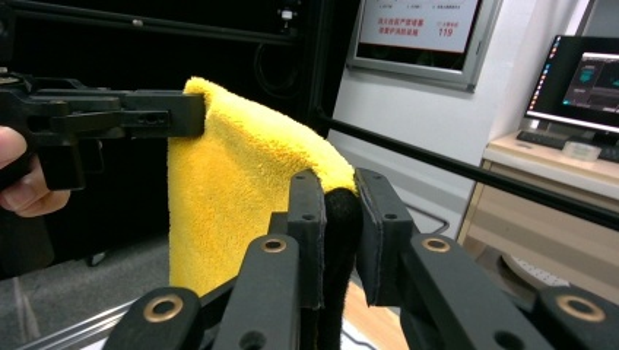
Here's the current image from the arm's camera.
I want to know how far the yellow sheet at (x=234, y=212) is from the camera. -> 16.4 cm
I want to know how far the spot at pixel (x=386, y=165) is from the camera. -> 157.6 cm
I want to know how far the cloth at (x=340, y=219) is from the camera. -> 8.8 cm
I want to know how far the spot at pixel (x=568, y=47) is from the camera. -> 131.6 cm
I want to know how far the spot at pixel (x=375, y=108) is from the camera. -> 154.3 cm
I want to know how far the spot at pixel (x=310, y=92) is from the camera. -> 139.4 cm
